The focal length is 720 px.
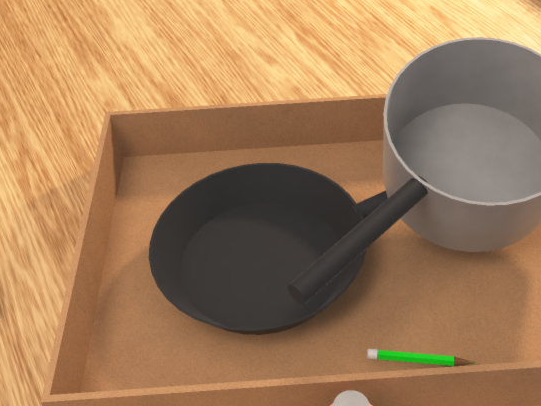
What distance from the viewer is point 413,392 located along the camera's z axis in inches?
25.67

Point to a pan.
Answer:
(253,245)

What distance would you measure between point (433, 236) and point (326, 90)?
358 mm

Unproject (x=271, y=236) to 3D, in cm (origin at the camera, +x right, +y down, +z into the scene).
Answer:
(0.1, 3.9, 84.8)

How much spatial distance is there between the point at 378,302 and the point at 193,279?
20.9 centimetres

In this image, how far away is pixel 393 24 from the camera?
113.9 cm

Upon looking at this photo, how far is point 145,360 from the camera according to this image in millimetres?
753

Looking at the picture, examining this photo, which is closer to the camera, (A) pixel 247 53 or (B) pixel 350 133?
(B) pixel 350 133

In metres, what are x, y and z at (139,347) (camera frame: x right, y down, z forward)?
(-0.137, 0.152, 0.764)

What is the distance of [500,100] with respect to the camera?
0.82 metres

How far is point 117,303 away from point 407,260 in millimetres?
327

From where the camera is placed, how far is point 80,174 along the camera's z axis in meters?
0.96

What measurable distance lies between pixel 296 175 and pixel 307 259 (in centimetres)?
10.9

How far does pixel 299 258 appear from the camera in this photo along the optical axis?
82.1 cm

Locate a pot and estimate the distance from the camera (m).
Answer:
[468,149], 0.813 m

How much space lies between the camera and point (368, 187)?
2.933 ft

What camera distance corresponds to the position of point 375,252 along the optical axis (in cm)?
82.2
